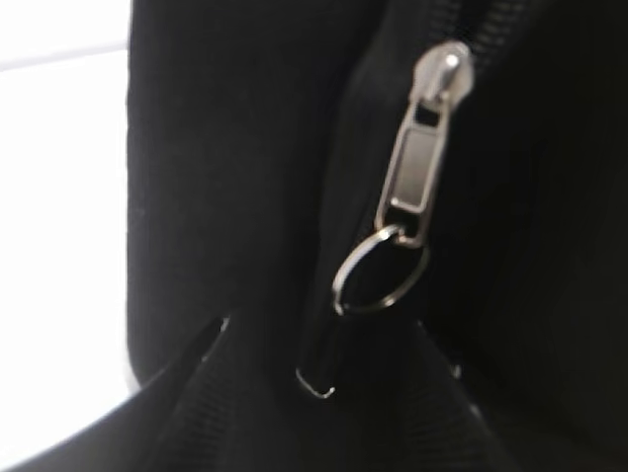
I'd like to know which is nearer the camera: the point at <20, 442> or the point at <81, 445>.

The point at <81, 445>.

Along the optical axis, what's the offset from the point at <52, 355> to the point at <80, 67>?

About 16.6 centimeters.

Looking at this photo, what's the depth of the point at <39, 266>?

About 22.8 centimeters.

how far away is the point at <30, 284> from the camera in this shot

About 22.1 centimeters.

What depth would a depth sensor at the camera report for the point at <65, 403>?

About 18.3 centimeters.

